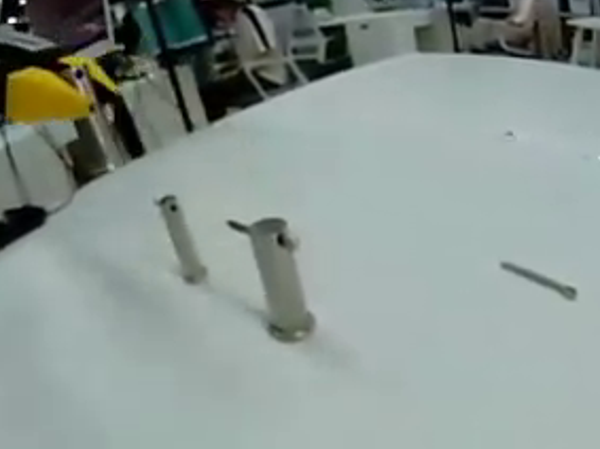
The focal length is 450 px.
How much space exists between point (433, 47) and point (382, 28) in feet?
2.285

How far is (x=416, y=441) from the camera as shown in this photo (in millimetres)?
166

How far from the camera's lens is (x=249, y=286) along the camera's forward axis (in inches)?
11.47

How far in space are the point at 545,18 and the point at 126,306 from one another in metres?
4.455

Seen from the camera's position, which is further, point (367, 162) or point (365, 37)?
point (365, 37)

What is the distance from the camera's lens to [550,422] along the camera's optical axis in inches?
6.25

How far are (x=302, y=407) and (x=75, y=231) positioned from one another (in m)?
0.372

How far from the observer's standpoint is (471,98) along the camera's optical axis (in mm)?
624

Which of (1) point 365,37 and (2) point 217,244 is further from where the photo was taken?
(1) point 365,37

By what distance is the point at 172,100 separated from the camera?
6.925 ft

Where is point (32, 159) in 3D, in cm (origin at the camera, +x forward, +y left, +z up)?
(173.0, 115.7, 33.2)

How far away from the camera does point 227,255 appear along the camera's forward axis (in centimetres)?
33.6

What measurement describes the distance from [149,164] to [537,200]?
1.668ft

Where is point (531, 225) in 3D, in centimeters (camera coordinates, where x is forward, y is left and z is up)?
(29.7, -16.8, 0.6)

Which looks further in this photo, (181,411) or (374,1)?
(374,1)

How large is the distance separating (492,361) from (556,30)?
452.8 cm

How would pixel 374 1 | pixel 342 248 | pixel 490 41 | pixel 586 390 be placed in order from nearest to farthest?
pixel 586 390, pixel 342 248, pixel 490 41, pixel 374 1

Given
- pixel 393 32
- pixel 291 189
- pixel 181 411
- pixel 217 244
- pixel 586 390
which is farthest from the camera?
pixel 393 32

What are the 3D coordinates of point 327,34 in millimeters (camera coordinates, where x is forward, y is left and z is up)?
(3698, -284, 1668)

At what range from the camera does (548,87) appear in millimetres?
659

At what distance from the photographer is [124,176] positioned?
0.600m

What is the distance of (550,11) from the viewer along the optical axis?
11.208ft

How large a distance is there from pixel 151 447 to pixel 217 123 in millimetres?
637
